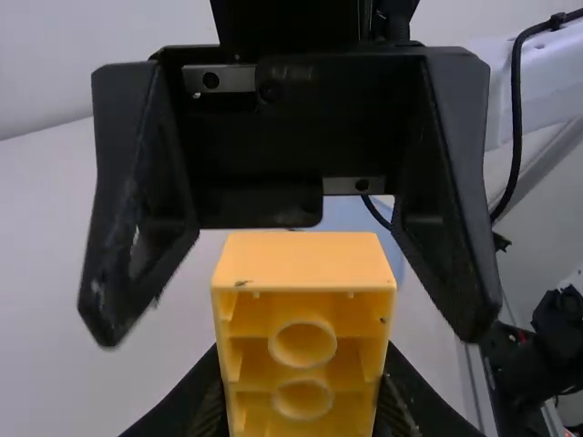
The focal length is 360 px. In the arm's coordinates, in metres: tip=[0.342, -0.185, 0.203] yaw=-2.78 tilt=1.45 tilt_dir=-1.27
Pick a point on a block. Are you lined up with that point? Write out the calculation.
Block: pixel (303, 273)
Going straight down, the gripper lands at: (301, 350)
Error right in the picture ≈ -0.016 m
Error up in the picture ≈ -0.013 m (measured in the arm's xy plane; from this camera angle, the point appears above the landing spot)
Picture right, in the arm's axes = (cos(yaw), sin(yaw)) = (cos(-2.78), sin(-2.78)) = (-0.935, -0.354)
Picture up, in the arm's axes = (-sin(yaw), cos(yaw)) = (0.354, -0.935)
Move = error right × picture right + error up × picture up = -0.016 × (-0.935, -0.354) + (-0.013) × (0.354, -0.935) = (0.010, 0.018) m
Goal = tip + move = (0.342, -0.185) + (0.010, 0.018) = (0.352, -0.167) m
Distance to move = √(0.010² + 0.018²) = 0.021 m
Lined up (within 0.02 m)? 0.021 ≥ 0.02, so no
